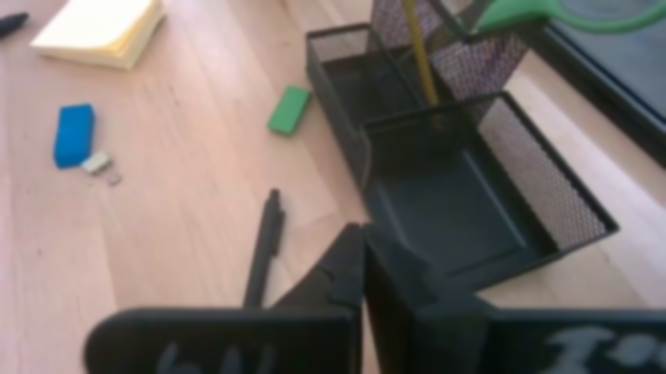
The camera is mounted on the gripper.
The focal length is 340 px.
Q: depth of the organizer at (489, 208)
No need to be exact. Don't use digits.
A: two hundred thirty millimetres
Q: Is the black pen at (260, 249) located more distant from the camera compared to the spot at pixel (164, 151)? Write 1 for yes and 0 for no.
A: 0
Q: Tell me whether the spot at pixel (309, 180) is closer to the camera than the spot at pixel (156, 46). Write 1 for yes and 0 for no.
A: 1
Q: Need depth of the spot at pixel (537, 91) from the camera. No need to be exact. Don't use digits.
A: two hundred ninety-one millimetres
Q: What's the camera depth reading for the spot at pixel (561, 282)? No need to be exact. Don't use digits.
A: two hundred ten millimetres
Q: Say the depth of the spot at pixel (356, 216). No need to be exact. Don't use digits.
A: two hundred twenty-four millimetres
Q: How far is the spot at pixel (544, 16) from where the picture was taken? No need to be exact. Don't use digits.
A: one hundred sixty-eight millimetres
